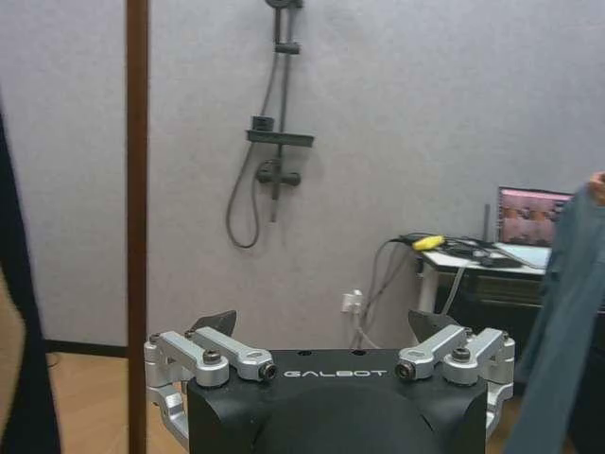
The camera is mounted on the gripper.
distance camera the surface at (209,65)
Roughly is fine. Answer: around 156 cm
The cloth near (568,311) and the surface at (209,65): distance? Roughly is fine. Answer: around 152 cm
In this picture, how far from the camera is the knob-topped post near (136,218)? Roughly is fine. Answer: around 87 cm
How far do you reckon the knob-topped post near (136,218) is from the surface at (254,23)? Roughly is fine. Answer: around 107 cm
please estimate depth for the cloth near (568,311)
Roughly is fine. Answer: around 87 cm
